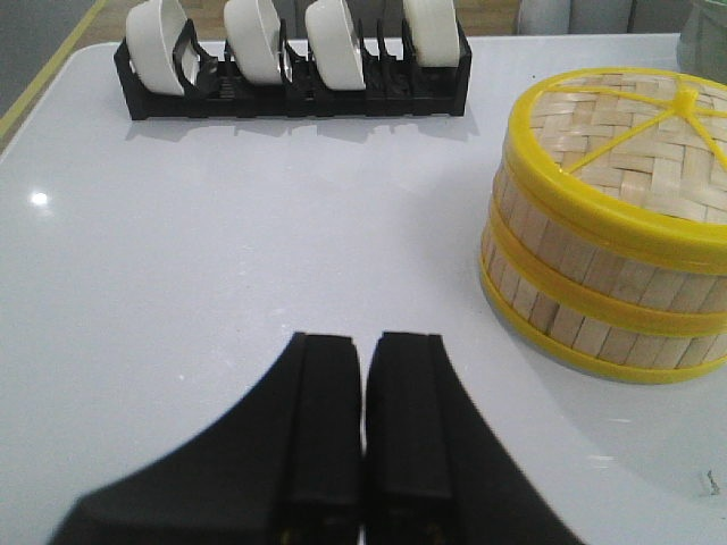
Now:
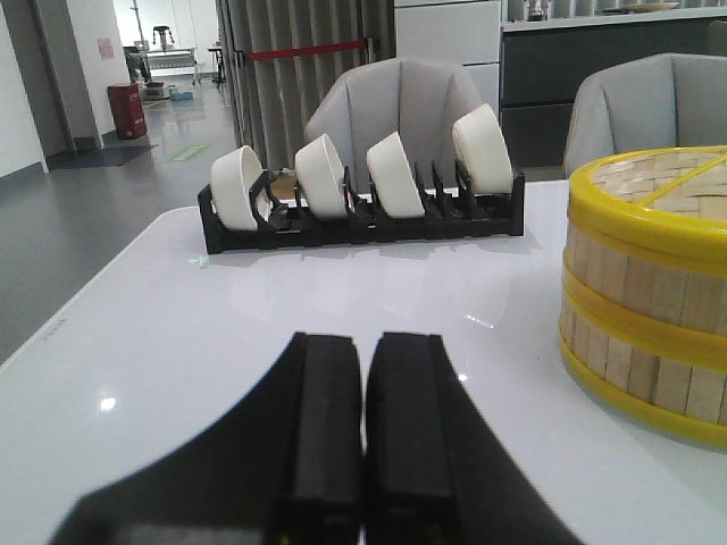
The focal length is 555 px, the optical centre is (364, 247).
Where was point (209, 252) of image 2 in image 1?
[132, 118]
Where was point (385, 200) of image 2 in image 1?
[324, 72]
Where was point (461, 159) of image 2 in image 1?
[408, 24]
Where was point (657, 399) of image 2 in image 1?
[552, 332]
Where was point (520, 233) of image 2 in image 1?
[461, 113]
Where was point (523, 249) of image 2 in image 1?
[461, 134]
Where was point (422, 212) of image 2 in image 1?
[362, 86]
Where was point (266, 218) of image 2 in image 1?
[193, 80]
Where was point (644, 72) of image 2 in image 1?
out of view
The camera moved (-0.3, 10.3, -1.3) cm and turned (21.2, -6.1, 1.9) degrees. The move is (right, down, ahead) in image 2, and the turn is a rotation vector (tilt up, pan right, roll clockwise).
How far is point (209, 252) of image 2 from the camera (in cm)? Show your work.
Same point in image 1: (132, 118)
Lens distortion: small
Without the rotation = (132, 118) rotated by (-21.2, 6.1, -1.9) degrees = (201, 334)
Disparity in y = 334 − 252 = 82 px
Pixels from centre = 334 − 247 = 87 px
Depth = (focal length × move down − pixels from centre × move ahead) / disparity = (555 × 10.3 − 87 × (-1.3)) / 82 = (5716.5 − (-113.1)) / 82 = 5829.6 / 82 = 71.1 cm
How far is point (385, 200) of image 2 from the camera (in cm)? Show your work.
Same point in image 1: (324, 72)
Lens distortion: small
Without the rotation = (324, 72) rotated by (-21.2, 6.1, -1.9) degrees = (382, 284)
Disparity in y = 284 − 200 = 84 px
Pixels from centre = 284 − 247 = 37 px
Depth = (focal length × move down − pixels from centre × move ahead) / disparity = (555 × 10.3 − 37 × (-1.3)) / 84 = (5716.5 − (-48.1)) / 84 = 5764.6 / 84 = 68.6 cm
